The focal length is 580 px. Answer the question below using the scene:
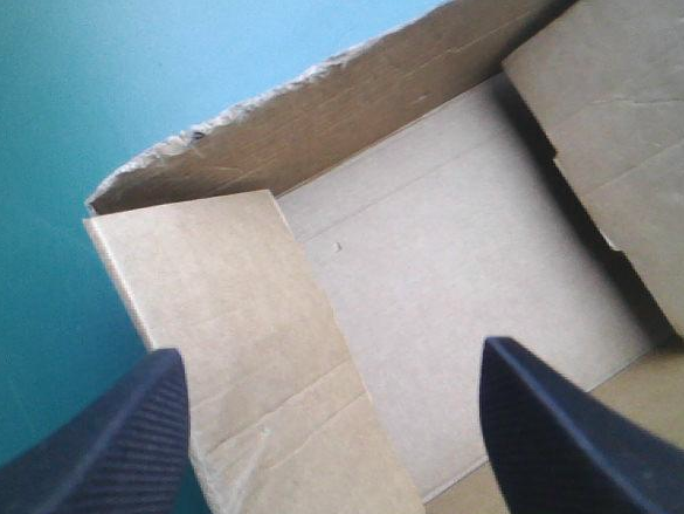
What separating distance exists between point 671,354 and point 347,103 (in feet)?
0.680

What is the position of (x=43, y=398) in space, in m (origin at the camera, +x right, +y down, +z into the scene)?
(-0.153, 0.072, 0.298)

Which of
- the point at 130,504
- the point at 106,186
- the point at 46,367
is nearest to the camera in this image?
the point at 130,504

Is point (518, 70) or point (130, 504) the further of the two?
point (518, 70)

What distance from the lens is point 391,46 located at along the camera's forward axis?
0.764 ft

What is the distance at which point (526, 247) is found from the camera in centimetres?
32.8

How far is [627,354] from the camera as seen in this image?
32.3cm

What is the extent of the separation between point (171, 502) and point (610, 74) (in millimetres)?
266

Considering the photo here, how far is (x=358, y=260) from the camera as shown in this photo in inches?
12.62

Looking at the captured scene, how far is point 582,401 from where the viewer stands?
9.2cm

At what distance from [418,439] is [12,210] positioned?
0.820ft

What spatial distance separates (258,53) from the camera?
33.5 cm

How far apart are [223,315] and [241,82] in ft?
0.536

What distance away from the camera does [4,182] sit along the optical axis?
12.37 inches

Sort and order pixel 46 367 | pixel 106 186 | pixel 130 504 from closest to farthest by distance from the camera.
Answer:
pixel 130 504 < pixel 106 186 < pixel 46 367

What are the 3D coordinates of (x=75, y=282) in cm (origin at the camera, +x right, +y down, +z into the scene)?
(-14.3, 1.4, 30.8)

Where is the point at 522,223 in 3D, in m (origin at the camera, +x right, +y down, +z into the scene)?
(0.102, -0.019, 0.330)

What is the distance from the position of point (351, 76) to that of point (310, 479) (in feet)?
0.530

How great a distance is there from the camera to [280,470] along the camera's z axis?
0.218m

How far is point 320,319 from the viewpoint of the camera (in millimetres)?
281

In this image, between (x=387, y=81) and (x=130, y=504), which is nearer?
(x=130, y=504)

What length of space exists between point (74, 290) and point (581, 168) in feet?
0.902

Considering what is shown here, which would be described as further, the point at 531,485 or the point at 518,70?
the point at 518,70
